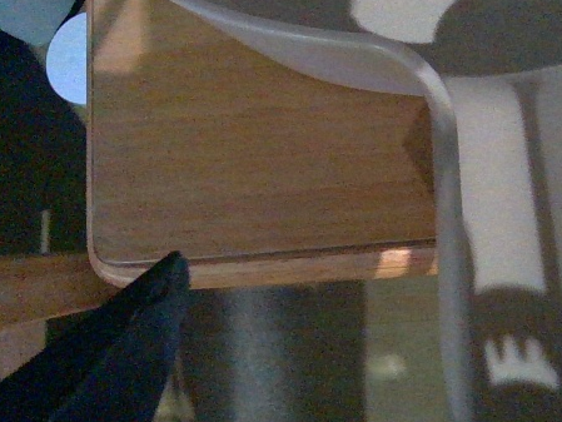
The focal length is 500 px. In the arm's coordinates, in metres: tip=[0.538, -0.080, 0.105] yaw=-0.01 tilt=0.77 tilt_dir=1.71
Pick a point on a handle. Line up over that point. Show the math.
Handle: at (522, 238)
Spot straight below the gripper: (385, 280)
Error right in the image ≈ 0.028 m
Error up in the image ≈ 0.006 m
Image right, in the arm's axes = (cos(yaw), sin(yaw)) = (cos(-0.01), sin(-0.01)) = (1.000, -0.010)
Image up, in the arm's axes = (-sin(yaw), cos(yaw)) = (0.010, 1.000)
Move = error right × image right + error up × image up = 0.028 × (1.000, -0.010) + 0.006 × (0.010, 1.000) = (0.028, 0.006) m
Target = tip + move = (0.538, -0.080) + (0.028, 0.006) = (0.566, -0.074) m
Length of the move = √(0.028² + 0.006²) = 0.029 m
Lined up already (within 0.02 m)? 0.029 ≥ 0.02, so no
